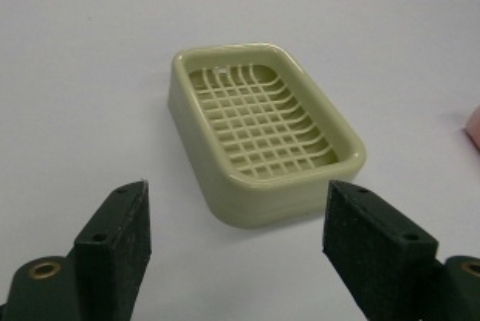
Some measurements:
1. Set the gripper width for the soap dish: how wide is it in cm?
Looks like 9.0 cm.
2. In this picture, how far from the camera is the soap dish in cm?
About 20.6 cm.
